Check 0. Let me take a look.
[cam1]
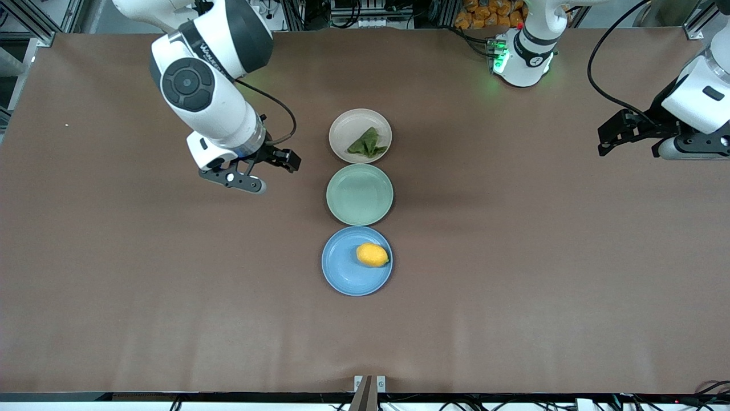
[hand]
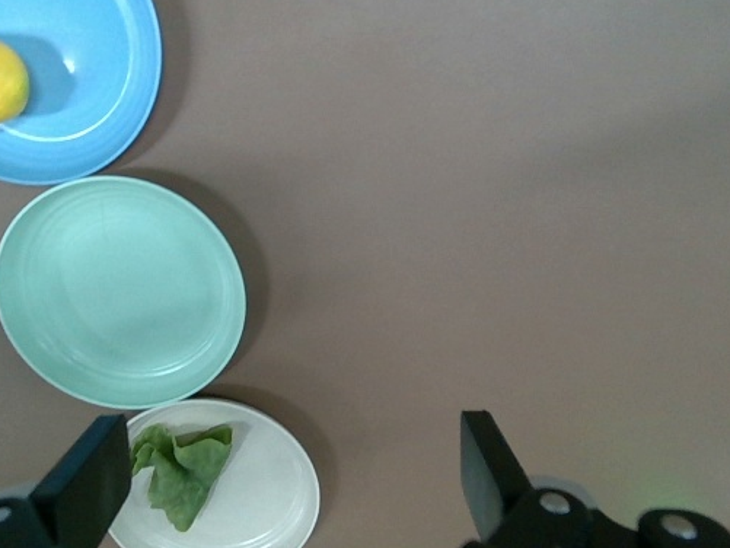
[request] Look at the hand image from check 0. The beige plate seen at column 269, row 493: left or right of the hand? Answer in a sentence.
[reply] Compared with the jaws, the beige plate seen at column 269, row 493 is off to the left.
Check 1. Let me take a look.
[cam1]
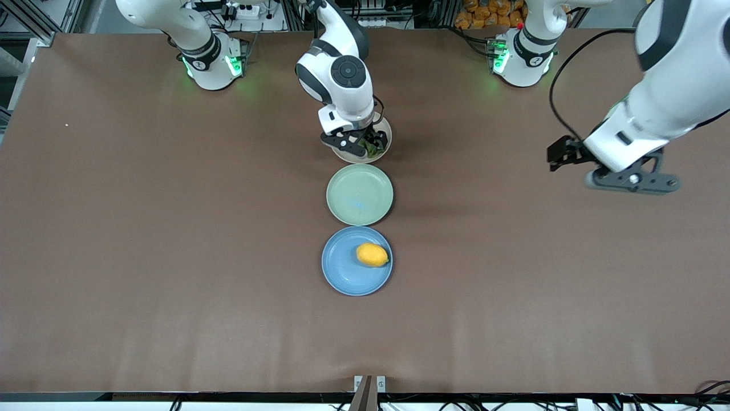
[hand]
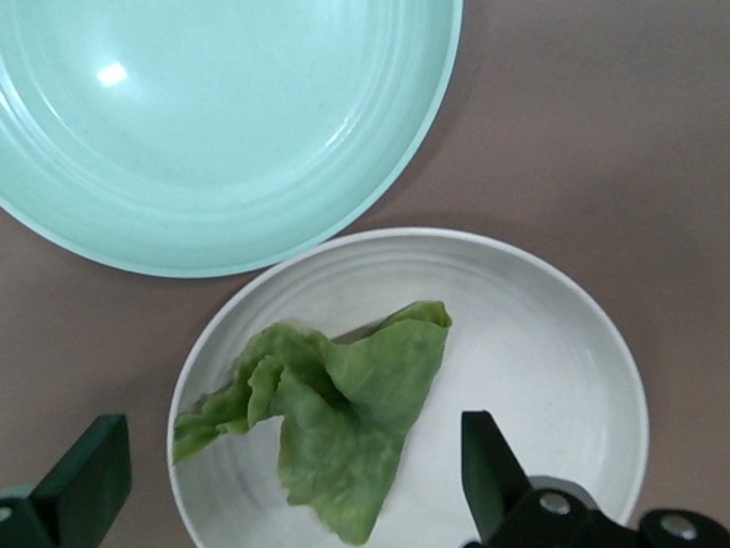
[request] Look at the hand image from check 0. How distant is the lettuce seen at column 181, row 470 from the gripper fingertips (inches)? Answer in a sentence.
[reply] From the fingertips, the distance to the lettuce seen at column 181, row 470 comes to 14.9 inches.
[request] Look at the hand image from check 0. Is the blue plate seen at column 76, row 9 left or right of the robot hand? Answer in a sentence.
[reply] For alignment with the blue plate seen at column 76, row 9, the direction of travel is left.
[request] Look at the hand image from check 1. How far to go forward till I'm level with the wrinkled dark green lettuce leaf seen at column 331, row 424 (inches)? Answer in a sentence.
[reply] For the fingertips to be even with the wrinkled dark green lettuce leaf seen at column 331, row 424, the arm must advance 2.3 inches.
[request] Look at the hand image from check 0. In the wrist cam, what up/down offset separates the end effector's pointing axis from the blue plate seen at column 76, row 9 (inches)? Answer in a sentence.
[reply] From the hand camera's perspective, the blue plate seen at column 76, row 9 is offset from the gripper centerline by 7.0 inches up.
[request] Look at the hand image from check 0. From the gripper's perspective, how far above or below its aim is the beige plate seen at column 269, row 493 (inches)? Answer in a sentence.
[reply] In the eye-in-hand camera, the up/down gap between the gripper's aim and the beige plate seen at column 269, row 493 is 9.1 inches down.
